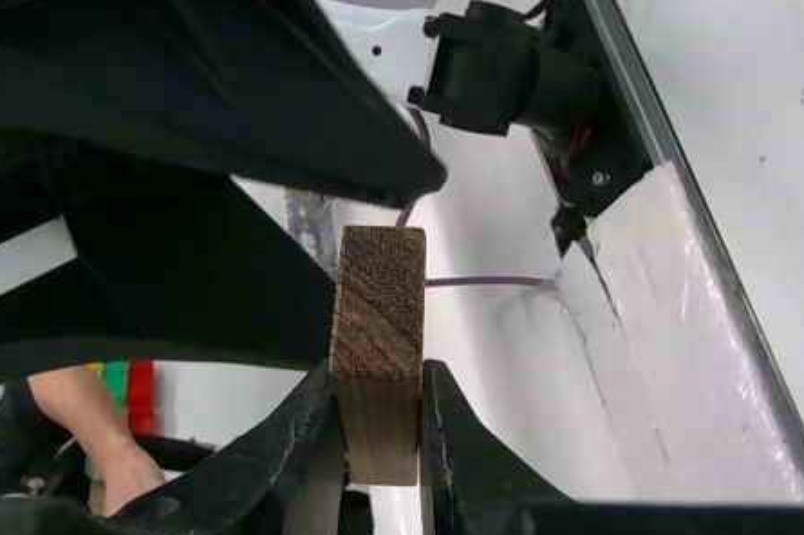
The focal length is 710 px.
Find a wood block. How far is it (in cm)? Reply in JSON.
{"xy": [378, 324], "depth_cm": 11.5}
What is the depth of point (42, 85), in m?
0.117
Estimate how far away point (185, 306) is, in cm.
19.0
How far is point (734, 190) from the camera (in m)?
0.434
